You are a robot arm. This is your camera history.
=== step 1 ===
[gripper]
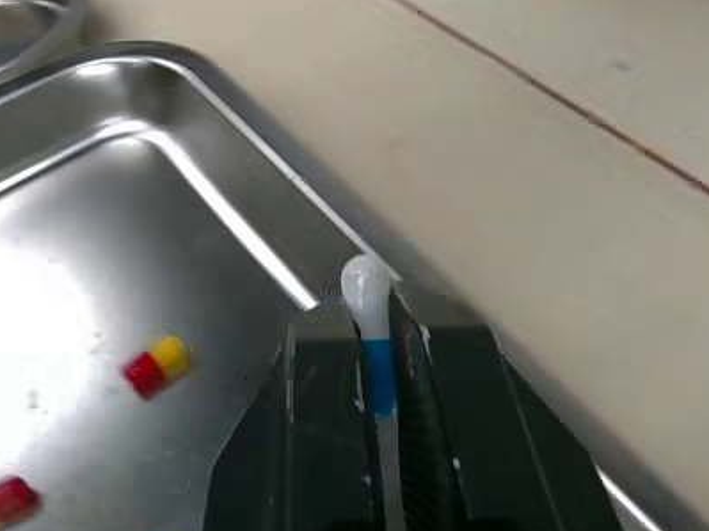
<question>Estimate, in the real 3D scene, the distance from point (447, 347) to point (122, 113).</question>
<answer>21.6 cm</answer>
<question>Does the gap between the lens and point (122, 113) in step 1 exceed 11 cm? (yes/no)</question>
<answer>yes</answer>
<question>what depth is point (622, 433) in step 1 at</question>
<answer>17.5 cm</answer>
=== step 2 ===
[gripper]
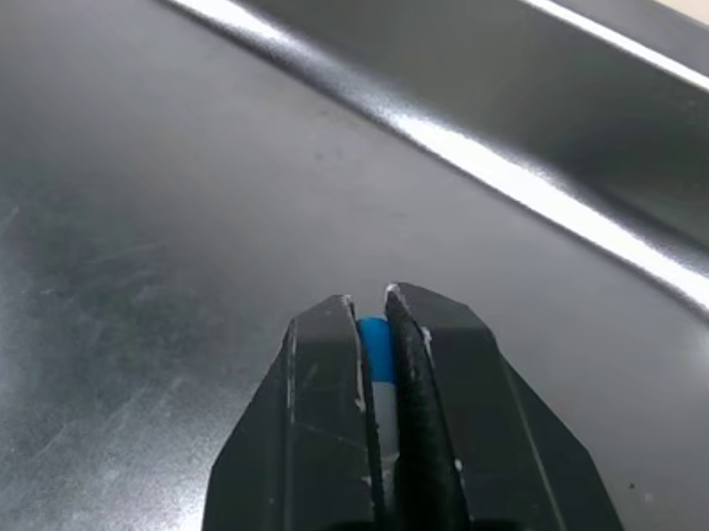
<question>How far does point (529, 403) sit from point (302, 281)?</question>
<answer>4.5 cm</answer>
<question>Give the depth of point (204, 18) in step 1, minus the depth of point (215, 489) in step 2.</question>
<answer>23.3 cm</answer>
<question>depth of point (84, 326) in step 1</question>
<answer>20.8 cm</answer>
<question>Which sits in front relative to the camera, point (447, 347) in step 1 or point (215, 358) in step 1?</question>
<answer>point (447, 347) in step 1</answer>
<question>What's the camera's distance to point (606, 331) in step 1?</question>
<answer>19.5 cm</answer>
